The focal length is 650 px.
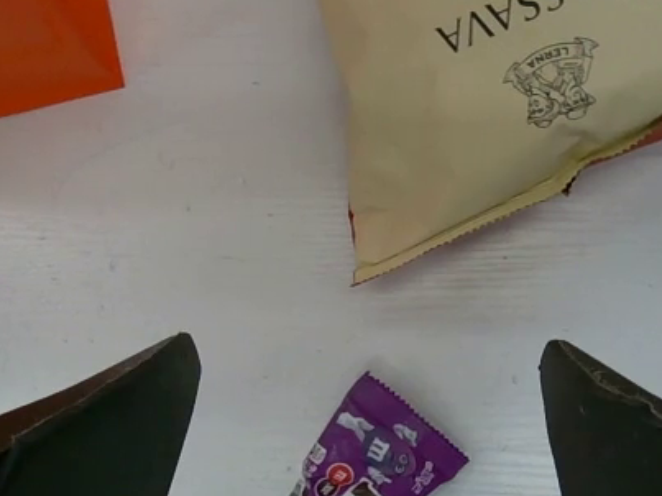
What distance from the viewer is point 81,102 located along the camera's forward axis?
0.337 m

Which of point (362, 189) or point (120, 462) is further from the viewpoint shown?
point (362, 189)

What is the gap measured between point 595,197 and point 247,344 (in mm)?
178

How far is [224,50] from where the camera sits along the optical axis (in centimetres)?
32.5

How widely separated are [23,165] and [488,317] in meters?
0.243

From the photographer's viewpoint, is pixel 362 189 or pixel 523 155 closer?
pixel 523 155

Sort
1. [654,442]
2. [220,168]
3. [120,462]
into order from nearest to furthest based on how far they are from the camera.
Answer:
[654,442], [120,462], [220,168]

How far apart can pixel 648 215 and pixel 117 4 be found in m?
0.277

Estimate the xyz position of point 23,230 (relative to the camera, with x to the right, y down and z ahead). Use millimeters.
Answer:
(-153, -8, 338)

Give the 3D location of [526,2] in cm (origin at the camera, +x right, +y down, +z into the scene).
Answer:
(6.5, -8.2, 21.3)

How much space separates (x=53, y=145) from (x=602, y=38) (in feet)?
0.863

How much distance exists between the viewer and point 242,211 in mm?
318

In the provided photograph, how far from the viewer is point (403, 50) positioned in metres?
0.233

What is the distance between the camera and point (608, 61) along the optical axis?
0.206 metres

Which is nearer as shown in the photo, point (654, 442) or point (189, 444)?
point (654, 442)

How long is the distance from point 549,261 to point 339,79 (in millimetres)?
132

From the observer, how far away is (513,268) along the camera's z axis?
0.292m

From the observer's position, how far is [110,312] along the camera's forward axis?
1.073ft

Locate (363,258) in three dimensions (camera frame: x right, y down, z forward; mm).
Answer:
(14, 5, 264)

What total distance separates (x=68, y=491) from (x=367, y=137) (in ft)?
0.603

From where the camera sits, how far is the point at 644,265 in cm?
28.1

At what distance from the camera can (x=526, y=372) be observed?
0.943ft

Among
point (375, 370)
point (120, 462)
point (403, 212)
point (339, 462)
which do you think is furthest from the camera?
point (375, 370)
